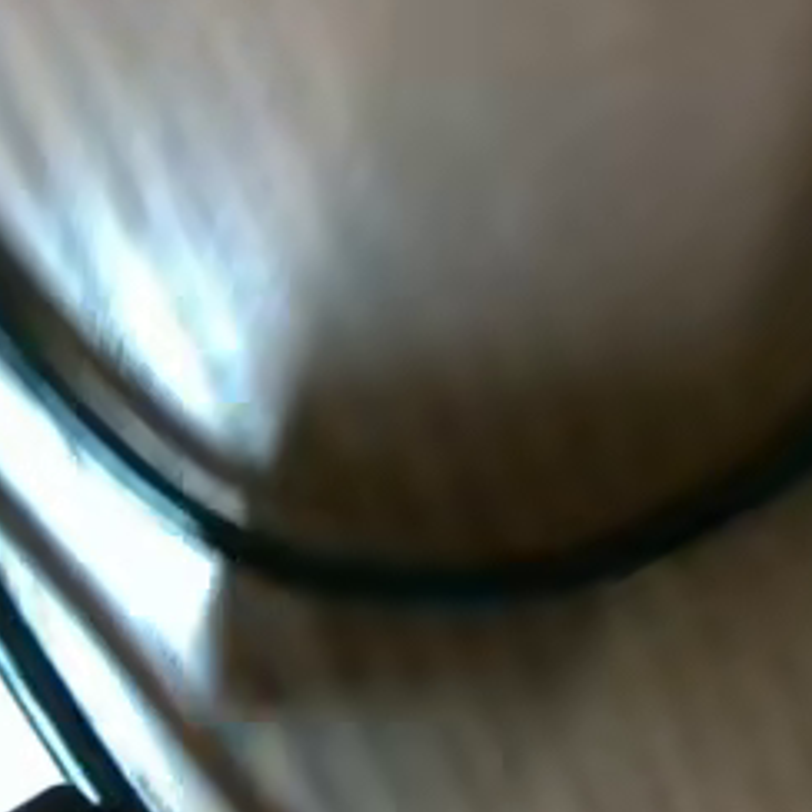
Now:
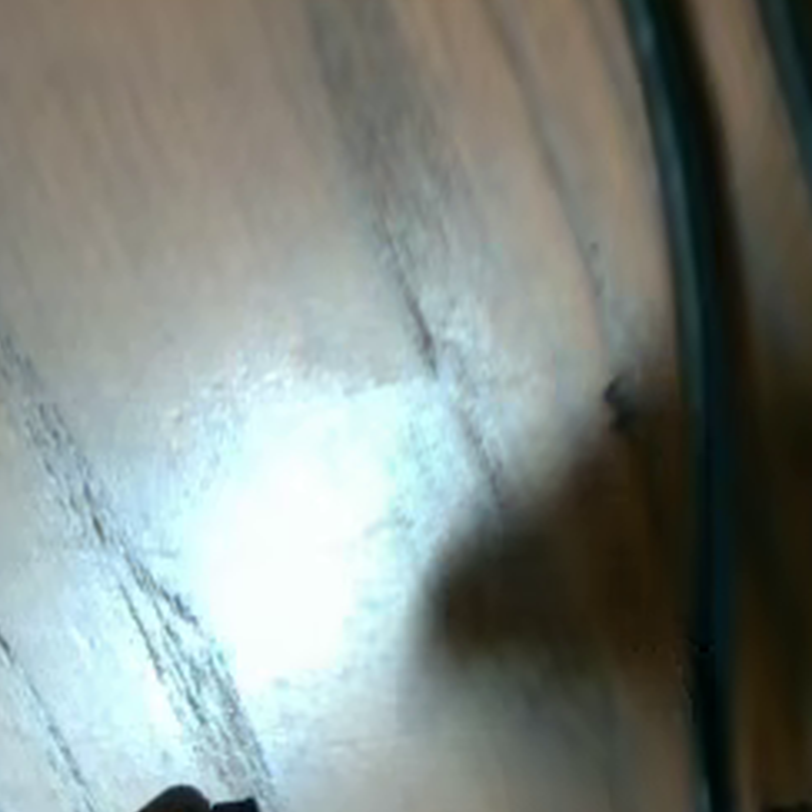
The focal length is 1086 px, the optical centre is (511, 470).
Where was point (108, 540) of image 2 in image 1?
out of view
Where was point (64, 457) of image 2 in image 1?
out of view
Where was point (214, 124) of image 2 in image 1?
out of view
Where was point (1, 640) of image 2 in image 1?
out of view
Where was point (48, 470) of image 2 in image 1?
out of view
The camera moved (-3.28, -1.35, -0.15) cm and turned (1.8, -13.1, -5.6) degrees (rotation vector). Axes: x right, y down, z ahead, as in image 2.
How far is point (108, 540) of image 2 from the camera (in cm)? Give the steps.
Same point in image 1: out of view, so can't triangulate
Depth by eye ≈ 12.3 cm
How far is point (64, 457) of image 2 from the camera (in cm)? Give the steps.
Same point in image 1: out of view, so can't triangulate
Depth by eye ≈ 12.1 cm
